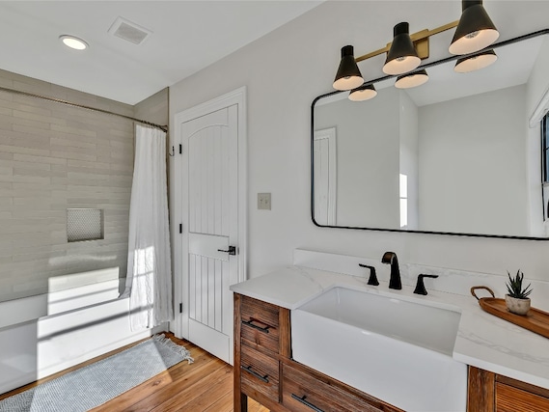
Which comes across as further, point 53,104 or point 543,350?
point 53,104

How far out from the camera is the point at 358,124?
1497 mm

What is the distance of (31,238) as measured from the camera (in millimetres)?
2574

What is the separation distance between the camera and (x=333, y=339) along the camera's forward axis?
1026 millimetres

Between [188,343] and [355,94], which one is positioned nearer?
[355,94]

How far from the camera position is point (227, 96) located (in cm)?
215

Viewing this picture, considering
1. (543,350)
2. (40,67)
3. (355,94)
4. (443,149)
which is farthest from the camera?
(40,67)

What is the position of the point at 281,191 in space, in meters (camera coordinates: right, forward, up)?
(0.04, 1.84, 0.10)

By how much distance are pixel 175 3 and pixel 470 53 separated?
1591 millimetres

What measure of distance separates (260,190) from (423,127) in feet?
3.51

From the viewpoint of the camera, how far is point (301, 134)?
5.70 ft

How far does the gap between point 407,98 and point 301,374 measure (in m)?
1.36

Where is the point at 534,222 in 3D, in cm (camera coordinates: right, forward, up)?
(101, 107, -6)

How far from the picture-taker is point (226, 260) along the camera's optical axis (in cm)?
218

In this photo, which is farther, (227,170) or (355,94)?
(227,170)

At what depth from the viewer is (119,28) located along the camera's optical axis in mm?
1831

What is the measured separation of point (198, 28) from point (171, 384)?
8.19ft

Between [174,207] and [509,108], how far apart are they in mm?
2536

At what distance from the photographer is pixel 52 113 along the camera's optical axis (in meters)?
2.73

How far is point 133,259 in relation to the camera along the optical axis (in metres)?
2.46

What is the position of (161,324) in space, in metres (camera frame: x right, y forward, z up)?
(-1.14, 2.73, -1.19)

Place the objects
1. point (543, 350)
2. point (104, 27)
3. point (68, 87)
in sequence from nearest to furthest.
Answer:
1. point (543, 350)
2. point (104, 27)
3. point (68, 87)

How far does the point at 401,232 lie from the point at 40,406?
2.44m
